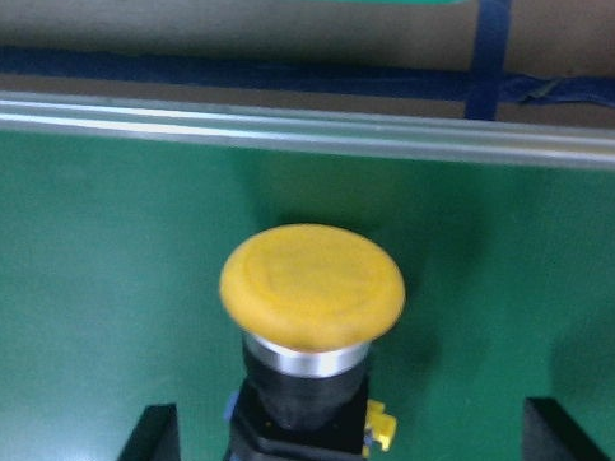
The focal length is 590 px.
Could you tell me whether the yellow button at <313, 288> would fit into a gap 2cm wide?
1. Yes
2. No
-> 2. No
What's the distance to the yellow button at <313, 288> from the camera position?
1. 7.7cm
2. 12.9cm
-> 2. 12.9cm
